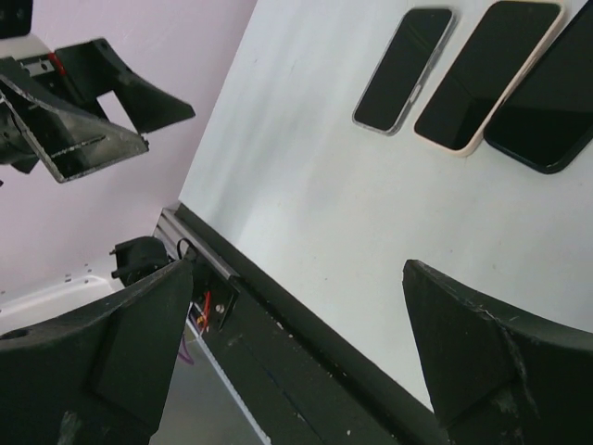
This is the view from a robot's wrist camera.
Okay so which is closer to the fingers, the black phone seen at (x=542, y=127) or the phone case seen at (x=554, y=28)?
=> The black phone
